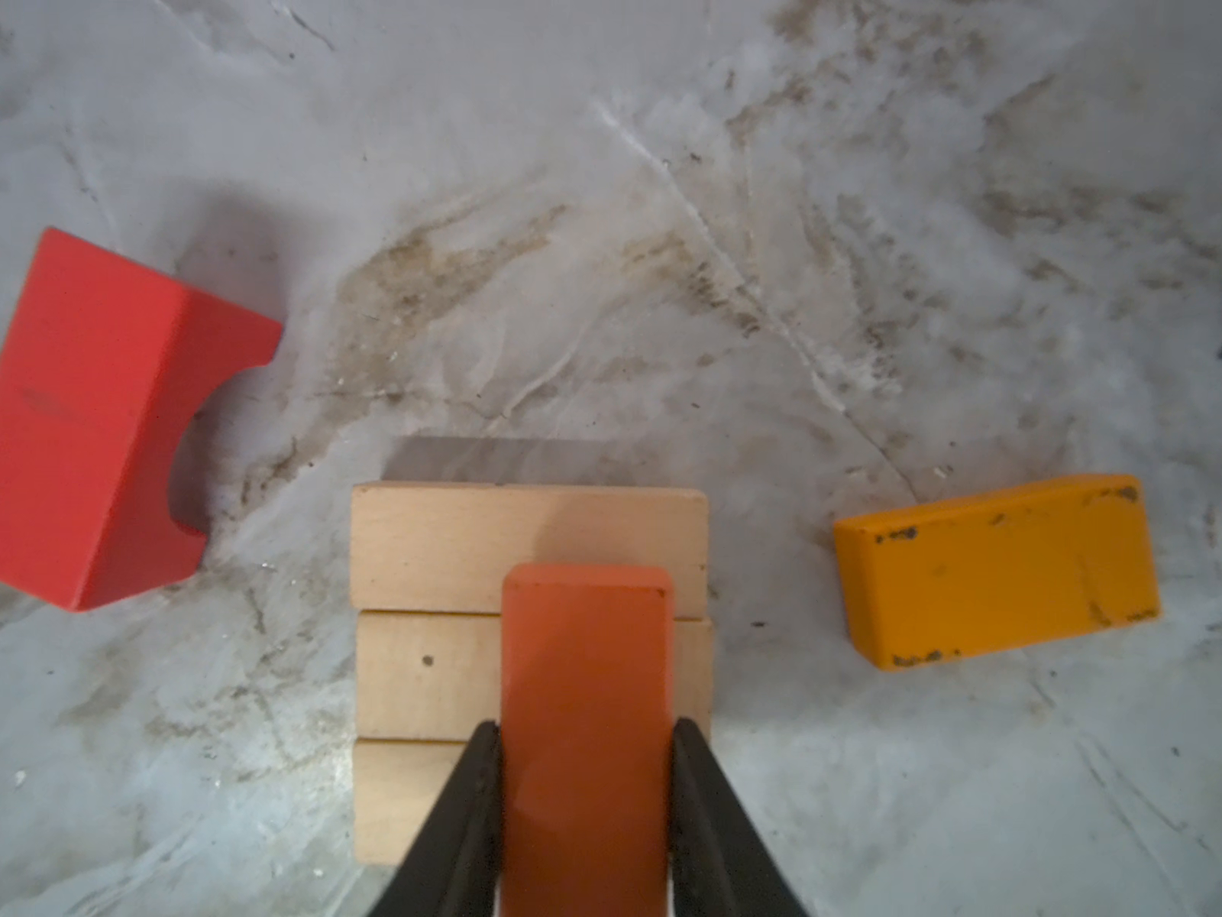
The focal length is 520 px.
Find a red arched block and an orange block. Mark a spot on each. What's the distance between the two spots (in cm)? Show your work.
Red arched block: at (121, 348), depth ≈ 9.2 cm
Orange block: at (584, 619), depth ≈ 8.7 cm
Difference across the image ≈ 9.4 cm
Depth difference = 9.2 - 8.7 = 0.5 cm
Total distance = √(difference across the image² + depth difference²) = √(9.4² + 0.5²) = 9.4 cm
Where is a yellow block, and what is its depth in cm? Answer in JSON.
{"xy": [1012, 568], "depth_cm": 10.4}
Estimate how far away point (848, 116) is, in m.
0.117
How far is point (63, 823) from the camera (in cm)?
12.5
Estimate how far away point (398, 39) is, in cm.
11.9
